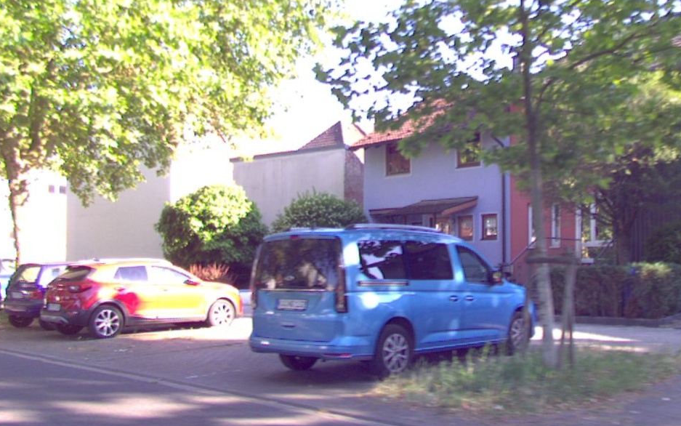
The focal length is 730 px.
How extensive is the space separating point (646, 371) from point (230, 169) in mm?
34815

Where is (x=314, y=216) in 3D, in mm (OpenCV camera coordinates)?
(-952, 127, 28063)

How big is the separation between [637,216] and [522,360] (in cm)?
1091

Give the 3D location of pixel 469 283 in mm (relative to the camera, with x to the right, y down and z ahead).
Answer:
(1763, 928, 9674)

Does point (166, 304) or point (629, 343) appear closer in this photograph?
point (629, 343)

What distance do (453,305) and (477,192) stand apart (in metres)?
15.8

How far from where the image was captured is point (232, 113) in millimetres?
21886

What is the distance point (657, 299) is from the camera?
13474 mm

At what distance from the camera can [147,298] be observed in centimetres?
1487

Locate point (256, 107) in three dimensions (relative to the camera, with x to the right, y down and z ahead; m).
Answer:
(-2.09, -2.63, 19.11)

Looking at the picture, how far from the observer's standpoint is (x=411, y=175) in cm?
2705

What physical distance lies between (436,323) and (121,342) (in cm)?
726

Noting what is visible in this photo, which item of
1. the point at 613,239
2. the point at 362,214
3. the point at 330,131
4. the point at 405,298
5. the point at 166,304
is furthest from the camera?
the point at 330,131

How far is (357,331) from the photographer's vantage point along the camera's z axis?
8080 mm

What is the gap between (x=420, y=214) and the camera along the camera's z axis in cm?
2387

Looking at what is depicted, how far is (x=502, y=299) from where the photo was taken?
401 inches

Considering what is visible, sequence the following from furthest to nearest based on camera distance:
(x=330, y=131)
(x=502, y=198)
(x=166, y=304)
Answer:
(x=330, y=131)
(x=502, y=198)
(x=166, y=304)

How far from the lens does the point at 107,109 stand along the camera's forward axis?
43.8ft

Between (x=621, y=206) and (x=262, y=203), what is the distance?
20.3 meters

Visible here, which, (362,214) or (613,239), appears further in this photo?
(362,214)

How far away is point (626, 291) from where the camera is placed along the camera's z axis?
14.2m

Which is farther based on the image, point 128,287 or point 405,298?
point 128,287

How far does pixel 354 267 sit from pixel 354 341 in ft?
2.65
